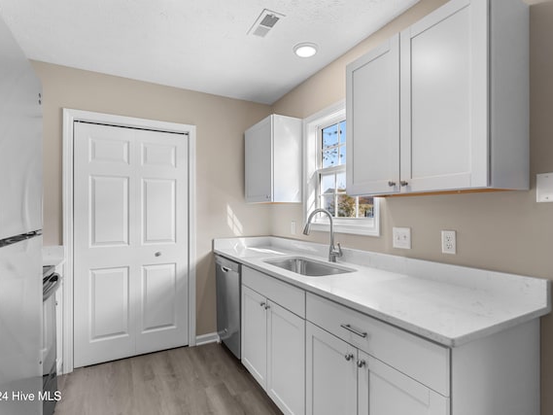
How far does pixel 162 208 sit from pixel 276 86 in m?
1.56

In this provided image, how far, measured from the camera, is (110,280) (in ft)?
9.00

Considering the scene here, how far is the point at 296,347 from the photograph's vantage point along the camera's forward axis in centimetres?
174

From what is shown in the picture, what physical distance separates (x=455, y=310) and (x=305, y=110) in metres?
2.12

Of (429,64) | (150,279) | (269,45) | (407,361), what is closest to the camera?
(407,361)

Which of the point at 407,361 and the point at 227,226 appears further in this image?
the point at 227,226

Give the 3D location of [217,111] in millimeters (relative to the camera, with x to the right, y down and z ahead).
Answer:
(-596, -970, 3232)

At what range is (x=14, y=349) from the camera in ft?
2.45

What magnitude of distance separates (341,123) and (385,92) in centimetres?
92

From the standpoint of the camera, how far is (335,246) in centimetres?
240

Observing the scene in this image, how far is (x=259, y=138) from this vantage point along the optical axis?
296 cm

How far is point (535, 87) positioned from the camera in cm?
131

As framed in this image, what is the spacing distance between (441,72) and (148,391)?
2.64m

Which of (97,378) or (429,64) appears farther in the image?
(97,378)

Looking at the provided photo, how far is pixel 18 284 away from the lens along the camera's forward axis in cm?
78

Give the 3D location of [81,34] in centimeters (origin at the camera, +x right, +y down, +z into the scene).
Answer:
(-131, -116, 217)

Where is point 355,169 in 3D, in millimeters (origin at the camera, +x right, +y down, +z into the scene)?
(448, -215, 1803)

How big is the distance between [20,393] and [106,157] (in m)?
2.29

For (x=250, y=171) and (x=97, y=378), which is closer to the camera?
(x=97, y=378)

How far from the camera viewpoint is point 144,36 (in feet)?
7.18

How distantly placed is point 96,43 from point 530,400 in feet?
10.3

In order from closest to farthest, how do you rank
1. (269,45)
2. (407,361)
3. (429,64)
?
(407,361)
(429,64)
(269,45)

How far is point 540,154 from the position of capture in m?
1.29
